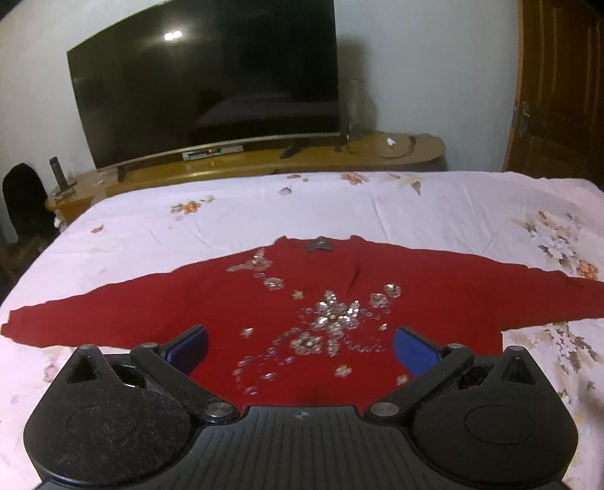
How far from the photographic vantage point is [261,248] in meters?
0.47

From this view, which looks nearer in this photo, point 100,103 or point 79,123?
point 100,103

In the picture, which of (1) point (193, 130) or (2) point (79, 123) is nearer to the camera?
(1) point (193, 130)

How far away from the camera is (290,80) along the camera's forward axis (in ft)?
2.95

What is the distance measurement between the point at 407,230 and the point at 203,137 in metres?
0.94

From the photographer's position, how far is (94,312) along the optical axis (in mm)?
368

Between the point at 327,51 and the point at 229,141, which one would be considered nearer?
the point at 327,51

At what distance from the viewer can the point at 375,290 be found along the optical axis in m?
0.38

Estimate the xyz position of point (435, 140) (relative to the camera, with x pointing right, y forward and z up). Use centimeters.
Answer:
(62.8, 115.2, 56.5)

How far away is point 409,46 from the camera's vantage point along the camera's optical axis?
0.95 meters

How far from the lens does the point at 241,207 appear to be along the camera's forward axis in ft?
1.95

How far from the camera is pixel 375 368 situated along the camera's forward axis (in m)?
0.29

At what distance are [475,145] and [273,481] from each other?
5.428ft

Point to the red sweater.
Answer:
(293, 312)

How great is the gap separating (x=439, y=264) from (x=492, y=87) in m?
1.32

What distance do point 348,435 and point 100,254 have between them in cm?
62.7

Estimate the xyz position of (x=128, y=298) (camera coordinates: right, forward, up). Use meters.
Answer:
(-0.280, 0.392, -0.063)

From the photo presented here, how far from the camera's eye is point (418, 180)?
644mm
